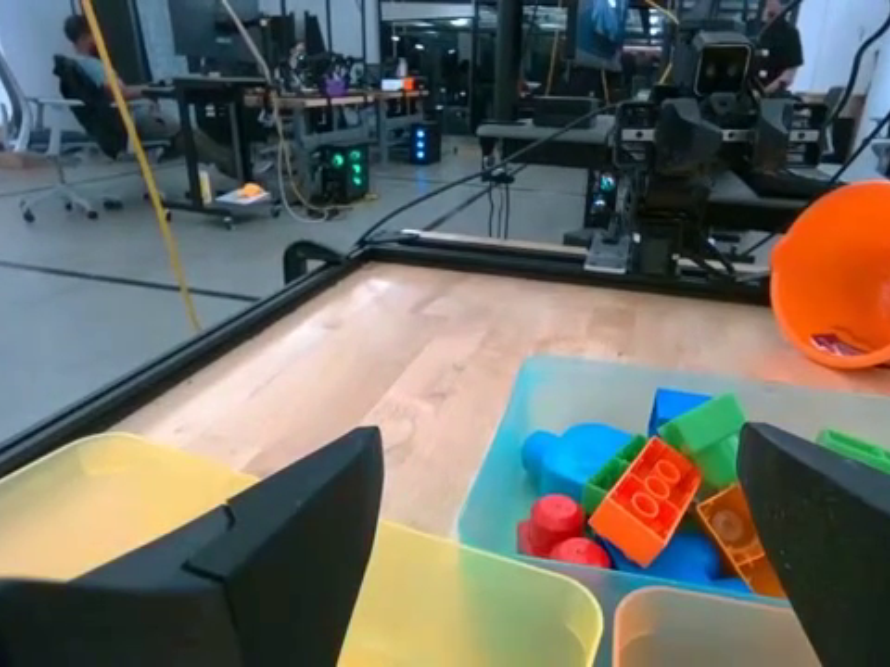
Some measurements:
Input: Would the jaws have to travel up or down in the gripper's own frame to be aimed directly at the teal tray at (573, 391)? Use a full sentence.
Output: In the gripper's own frame, the vertical direction toward the teal tray at (573, 391) is down.
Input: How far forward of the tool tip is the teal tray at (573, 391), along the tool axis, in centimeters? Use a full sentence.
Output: The gripper's remaining advance to be level with the teal tray at (573, 391) is 26.0 centimeters.
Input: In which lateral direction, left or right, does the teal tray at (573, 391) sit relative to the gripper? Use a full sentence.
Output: For alignment with the teal tray at (573, 391), the direction of travel is right.
